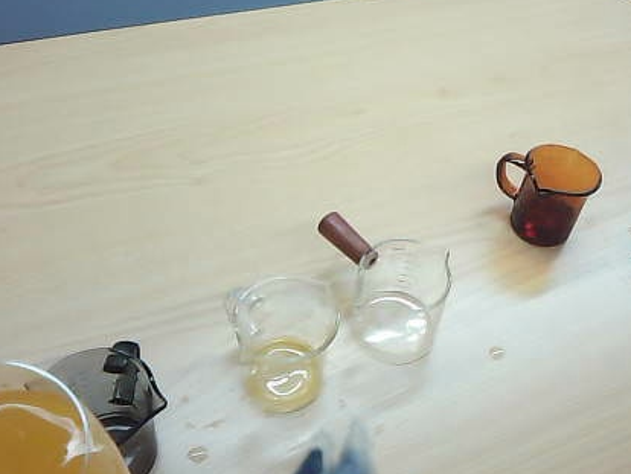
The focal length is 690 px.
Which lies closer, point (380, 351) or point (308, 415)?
point (308, 415)

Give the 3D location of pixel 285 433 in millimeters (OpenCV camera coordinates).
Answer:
(-17, 116, 421)

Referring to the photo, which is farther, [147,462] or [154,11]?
[154,11]

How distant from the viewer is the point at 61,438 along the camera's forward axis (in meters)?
0.21

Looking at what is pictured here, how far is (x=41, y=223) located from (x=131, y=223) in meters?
0.06

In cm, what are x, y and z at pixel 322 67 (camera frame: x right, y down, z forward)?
(0.6, -16.7, 67.8)

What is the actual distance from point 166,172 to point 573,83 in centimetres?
42.0

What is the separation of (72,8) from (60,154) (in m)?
1.42

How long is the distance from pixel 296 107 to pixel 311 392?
28.8cm

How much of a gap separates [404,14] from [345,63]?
0.13 metres

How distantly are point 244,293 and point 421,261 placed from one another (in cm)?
13.2

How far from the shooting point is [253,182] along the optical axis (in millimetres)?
563

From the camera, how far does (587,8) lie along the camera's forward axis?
80.3cm

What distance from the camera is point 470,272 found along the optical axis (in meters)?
0.51

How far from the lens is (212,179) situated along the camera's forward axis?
0.56 m

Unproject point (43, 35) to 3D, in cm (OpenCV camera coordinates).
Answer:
(-69.1, -51.8, 185.3)

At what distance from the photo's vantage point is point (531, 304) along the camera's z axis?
0.49 meters

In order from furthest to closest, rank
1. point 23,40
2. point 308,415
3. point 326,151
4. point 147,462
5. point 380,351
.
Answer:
point 23,40, point 326,151, point 380,351, point 308,415, point 147,462

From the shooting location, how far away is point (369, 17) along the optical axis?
748mm

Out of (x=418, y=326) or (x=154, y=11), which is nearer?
(x=418, y=326)

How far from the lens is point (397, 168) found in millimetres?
585

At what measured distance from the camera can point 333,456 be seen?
1.356ft

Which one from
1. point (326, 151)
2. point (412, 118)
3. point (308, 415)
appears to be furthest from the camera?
point (412, 118)
